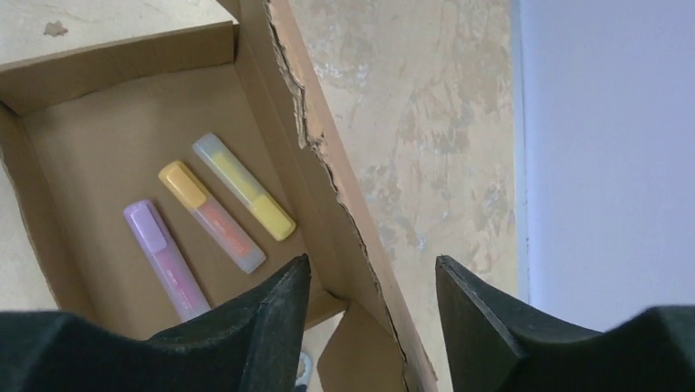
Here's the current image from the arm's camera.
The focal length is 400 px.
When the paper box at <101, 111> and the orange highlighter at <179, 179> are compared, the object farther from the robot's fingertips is the paper box.
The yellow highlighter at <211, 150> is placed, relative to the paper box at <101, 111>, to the right in this shot.
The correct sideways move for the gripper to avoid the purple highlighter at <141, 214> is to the right.
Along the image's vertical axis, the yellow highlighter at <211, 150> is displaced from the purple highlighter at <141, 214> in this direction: up.
